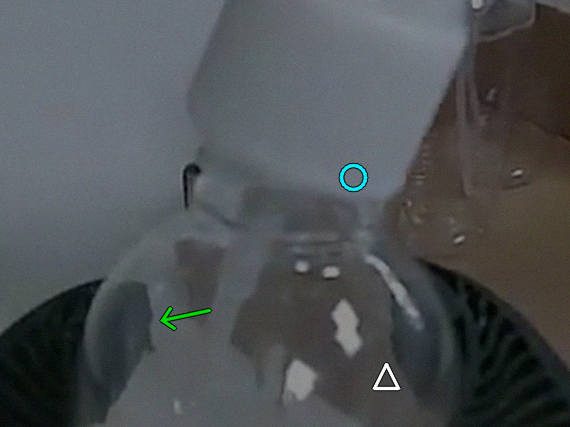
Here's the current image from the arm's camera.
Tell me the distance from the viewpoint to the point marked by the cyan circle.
3.6 in
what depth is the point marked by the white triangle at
4.1 in
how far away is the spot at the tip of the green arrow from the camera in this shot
4.0 in
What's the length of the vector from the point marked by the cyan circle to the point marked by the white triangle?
1.0 in
